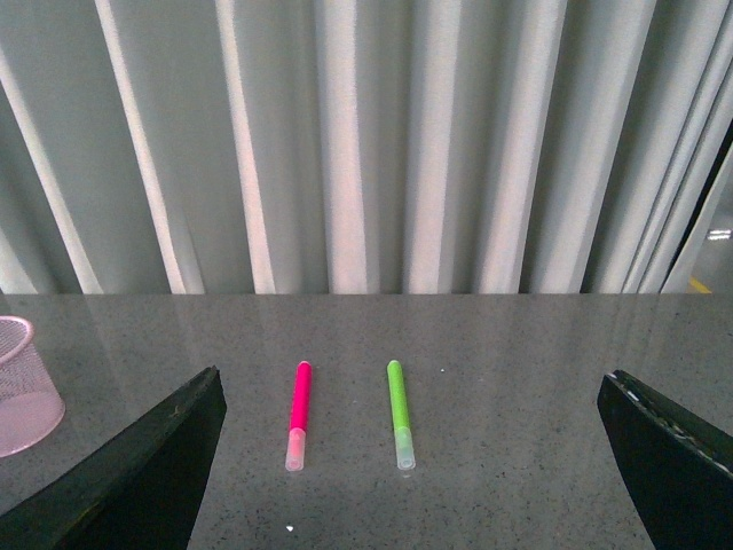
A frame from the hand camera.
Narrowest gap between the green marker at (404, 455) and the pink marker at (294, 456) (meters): 0.082
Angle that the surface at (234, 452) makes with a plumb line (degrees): 90
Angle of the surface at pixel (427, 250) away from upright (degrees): 6
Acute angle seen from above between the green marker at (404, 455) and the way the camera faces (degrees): 1
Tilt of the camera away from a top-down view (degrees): 62
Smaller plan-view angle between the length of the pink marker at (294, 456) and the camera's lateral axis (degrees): 88
